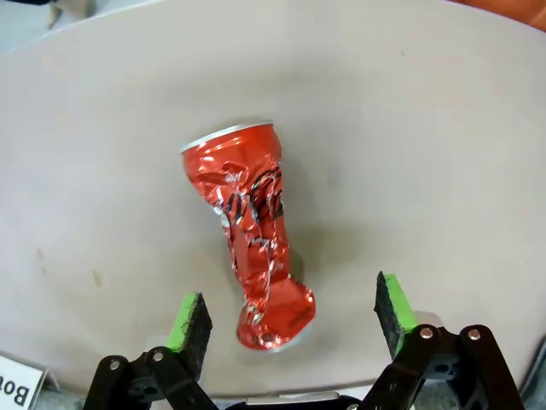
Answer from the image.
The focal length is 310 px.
<question>I need the depth offset of the beige tabletop @ x=426, y=128 relative to the crushed red metal can @ x=253, y=231, please.</question>
<answer>Approximately 3.6 cm</answer>
<question>If I drew a straight line from the beige tabletop @ x=426, y=128 to the crushed red metal can @ x=253, y=231, how long would it be?</question>
<answer>Approximately 13.2 cm</answer>
<question>Does the spot at x=256, y=234 or the spot at x=329, y=143 sit farther from the camera?</question>
<answer>The spot at x=329, y=143</answer>
